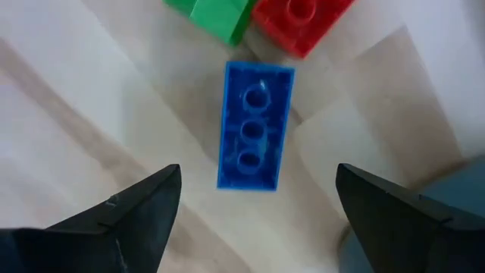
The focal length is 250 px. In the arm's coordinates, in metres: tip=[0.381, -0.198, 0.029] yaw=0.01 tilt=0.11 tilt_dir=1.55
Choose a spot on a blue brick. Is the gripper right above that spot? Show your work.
Blue brick: at (255, 126)
Where the gripper would land: (261, 162)
Gap right in the picture ≈ -0.004 m
Gap up in the picture ≈ 0.019 m
Picture right, in the arm's axes = (cos(yaw), sin(yaw)) = (cos(0.01), sin(0.01)) = (1.000, 0.010)
Picture up, in the arm's axes = (-sin(yaw), cos(yaw)) = (-0.010, 1.000)
Move = gap right × picture right + gap up × picture up = -0.004 × (1.000, 0.010) + 0.019 × (-0.010, 1.000) = (-0.004, 0.019) m
Target = tip + move = (0.381, -0.198) + (-0.004, 0.019) = (0.377, -0.179) m
Length of the move = √((-0.004)² + 0.019²) = 0.019 m
Lined up (within 0.02 m)? 0.019 < 0.02, so yes
